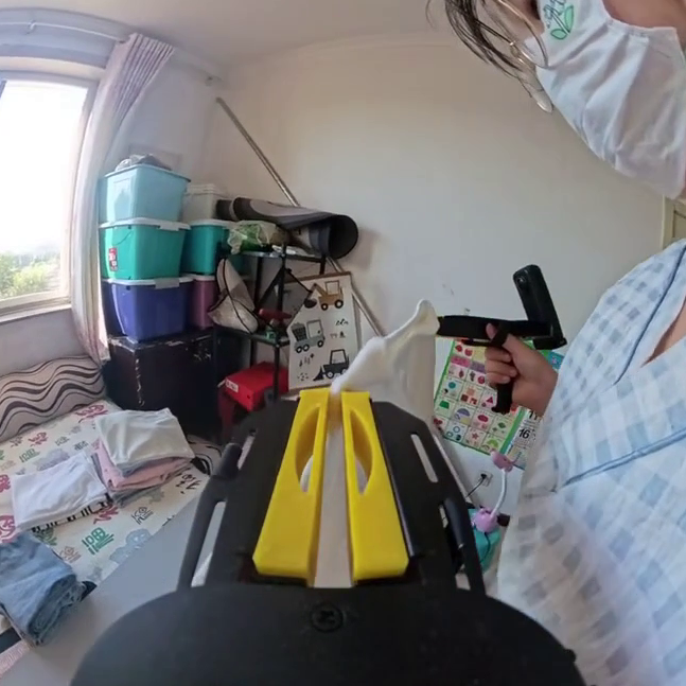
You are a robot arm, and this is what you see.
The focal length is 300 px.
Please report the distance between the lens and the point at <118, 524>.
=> 78.1 centimeters
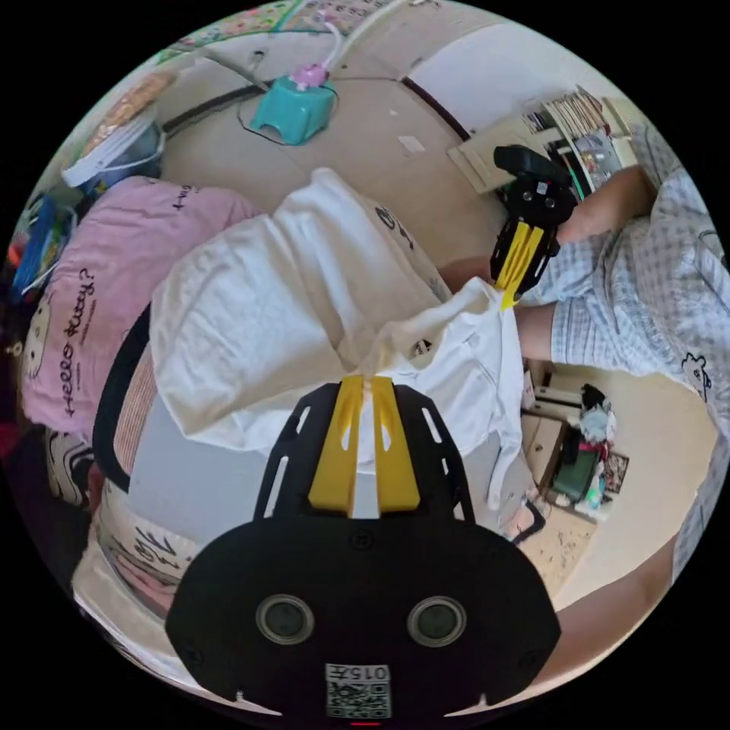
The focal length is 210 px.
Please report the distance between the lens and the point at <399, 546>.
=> 4.4 centimeters
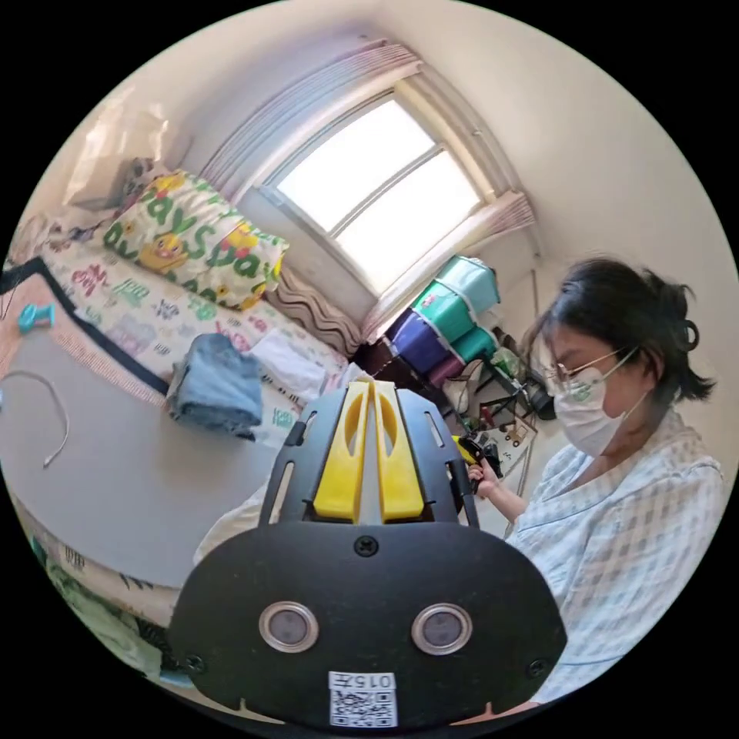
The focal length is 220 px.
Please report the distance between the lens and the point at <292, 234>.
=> 151.6 centimeters
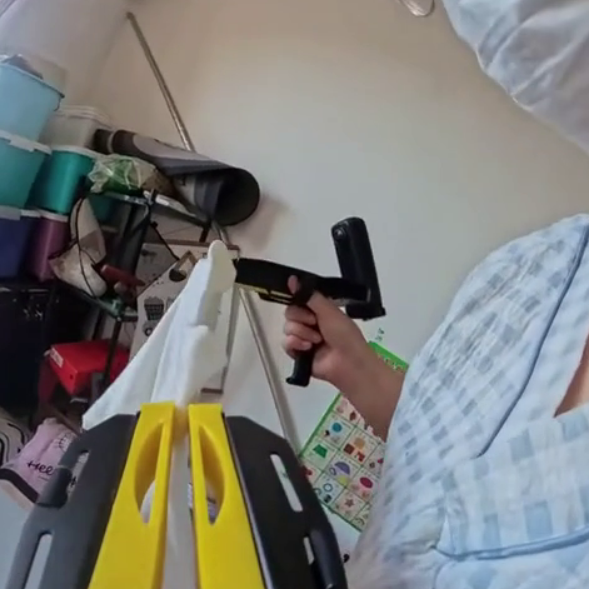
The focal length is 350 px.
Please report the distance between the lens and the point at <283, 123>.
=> 168.5 centimeters
